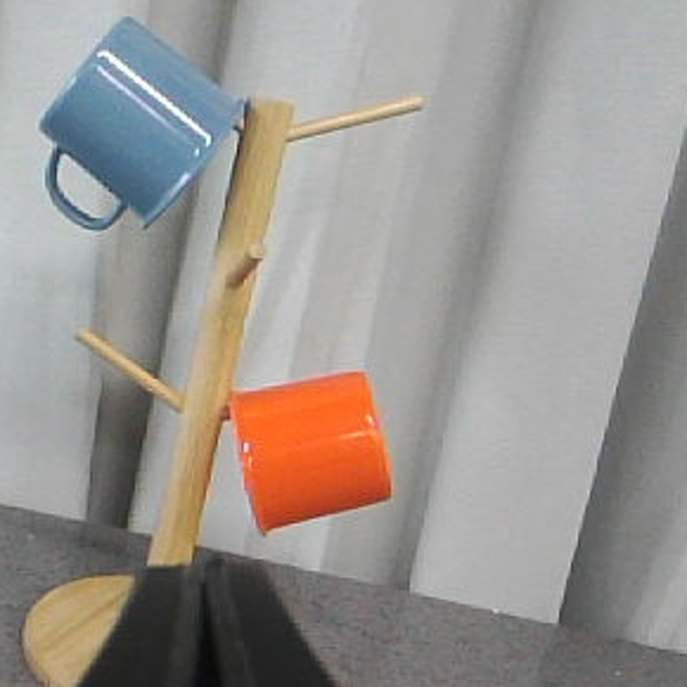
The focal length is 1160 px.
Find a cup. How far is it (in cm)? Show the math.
Position in the image: (136, 117)
Edge pixels: (62, 88), (188, 184)
Apparent span = sqrt((188 - 62)^2 + (184 - 88)^2) = 158 px
Physical span ≈ 6.8 cm
Distance = focal length * physical span / apparent span = 1160 * 6.8 / 158 = 49.9 cm
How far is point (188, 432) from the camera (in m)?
0.56
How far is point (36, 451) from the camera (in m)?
0.73
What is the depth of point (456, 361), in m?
0.71
